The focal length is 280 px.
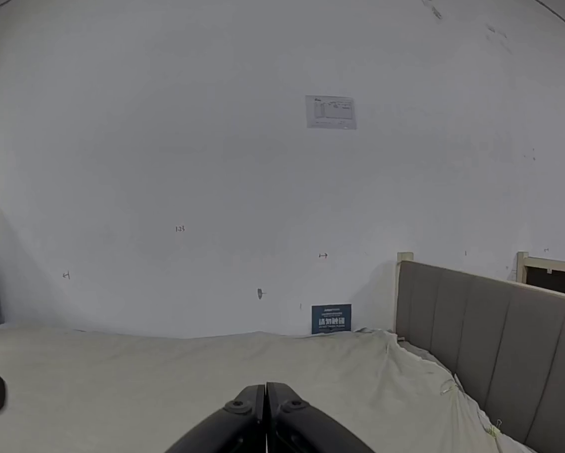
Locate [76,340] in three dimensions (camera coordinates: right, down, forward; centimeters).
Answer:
(-87.6, 45.4, 91.9)

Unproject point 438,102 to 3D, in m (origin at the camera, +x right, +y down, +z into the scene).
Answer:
(0.788, -0.651, 1.234)

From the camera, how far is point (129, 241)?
3.771ft

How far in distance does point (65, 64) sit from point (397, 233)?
2.010m

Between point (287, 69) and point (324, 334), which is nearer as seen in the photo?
point (324, 334)

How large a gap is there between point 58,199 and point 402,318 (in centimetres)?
168.1

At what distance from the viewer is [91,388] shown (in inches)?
22.77

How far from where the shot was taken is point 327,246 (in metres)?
1.191

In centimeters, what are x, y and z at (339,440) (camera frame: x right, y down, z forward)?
(1.6, 5.6, 6.0)

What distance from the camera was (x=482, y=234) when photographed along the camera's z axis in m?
1.227

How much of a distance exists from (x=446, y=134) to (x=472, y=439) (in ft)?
4.285

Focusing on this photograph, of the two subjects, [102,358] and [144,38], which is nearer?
[102,358]

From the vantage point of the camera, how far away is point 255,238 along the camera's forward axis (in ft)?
3.865

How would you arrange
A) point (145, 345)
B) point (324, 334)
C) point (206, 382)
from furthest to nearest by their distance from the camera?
point (324, 334), point (145, 345), point (206, 382)

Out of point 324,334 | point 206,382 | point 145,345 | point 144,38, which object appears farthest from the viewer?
point 144,38

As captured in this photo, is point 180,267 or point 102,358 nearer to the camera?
point 102,358

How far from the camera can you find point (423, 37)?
48.75 inches

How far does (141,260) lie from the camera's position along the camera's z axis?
114.9cm

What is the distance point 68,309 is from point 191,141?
1033 mm

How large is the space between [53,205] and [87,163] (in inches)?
11.38

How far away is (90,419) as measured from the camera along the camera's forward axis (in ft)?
1.469

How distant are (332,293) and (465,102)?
1.235m

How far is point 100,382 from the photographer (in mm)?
620
